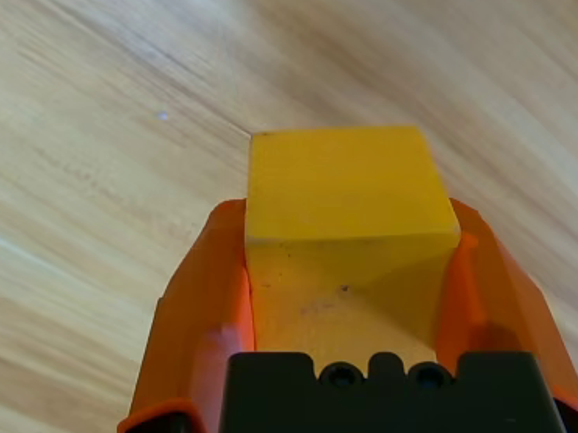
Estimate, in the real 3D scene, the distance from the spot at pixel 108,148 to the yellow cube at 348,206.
About 12 centimeters.

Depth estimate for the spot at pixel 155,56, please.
About 20 centimeters from the camera.

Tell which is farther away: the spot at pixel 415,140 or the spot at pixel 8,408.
The spot at pixel 8,408 is farther.

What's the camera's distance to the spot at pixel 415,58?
Approximately 20 centimeters.

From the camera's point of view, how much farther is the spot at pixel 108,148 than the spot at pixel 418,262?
The spot at pixel 108,148 is farther by 10 centimeters.

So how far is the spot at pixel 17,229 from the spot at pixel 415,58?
Straight line: 16 centimeters.

